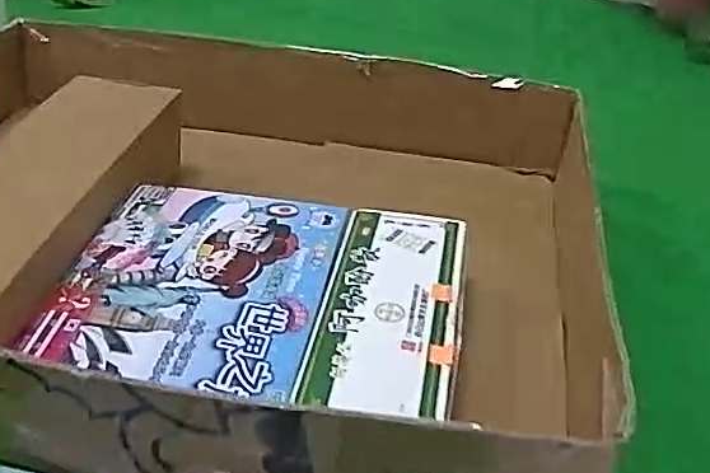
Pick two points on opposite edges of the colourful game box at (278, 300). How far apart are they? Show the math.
Real size ≈ 19.7 cm
Endpoints: (67, 275), (459, 323)
Size in the image = √((459 − 67)² + (323 − 275)²) = 395 px
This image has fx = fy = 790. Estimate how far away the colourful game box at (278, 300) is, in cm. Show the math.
Distance from the camera = focal length × real size / size in the image = 790 × 19.7 / 395 = 39.4 cm
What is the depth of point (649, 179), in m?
0.642
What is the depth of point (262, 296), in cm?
37.4
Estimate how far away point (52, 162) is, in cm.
41.6
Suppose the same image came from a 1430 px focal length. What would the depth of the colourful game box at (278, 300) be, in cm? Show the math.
Distance from the camera = focal length × real size / size in the image = 1430 × 19.7 / 395 = 71.3 cm
